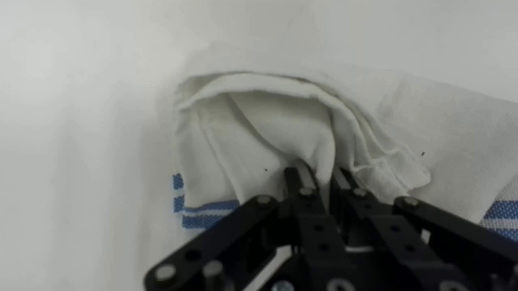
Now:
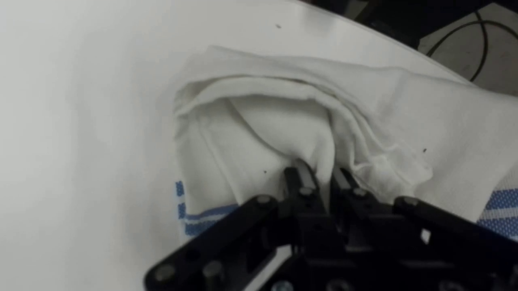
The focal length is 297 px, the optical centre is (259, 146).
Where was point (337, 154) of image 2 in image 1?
moved
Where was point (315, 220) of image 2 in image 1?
on the gripper
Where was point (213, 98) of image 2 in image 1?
moved
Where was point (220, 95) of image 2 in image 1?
moved
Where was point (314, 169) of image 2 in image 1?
moved
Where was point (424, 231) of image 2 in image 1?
on the gripper
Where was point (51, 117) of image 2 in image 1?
out of view
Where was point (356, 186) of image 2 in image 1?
on the gripper
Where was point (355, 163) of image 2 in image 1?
moved
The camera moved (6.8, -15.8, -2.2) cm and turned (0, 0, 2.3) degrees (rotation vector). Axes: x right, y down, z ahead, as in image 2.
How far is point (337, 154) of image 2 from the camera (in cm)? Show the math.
In image 1: it moved, so can't triangulate
Estimated depth ≈ 15.9 cm
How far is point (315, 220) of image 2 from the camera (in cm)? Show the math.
In image 1: it moves with the camera, so can't triangulate
Estimated depth ≈ 10.2 cm
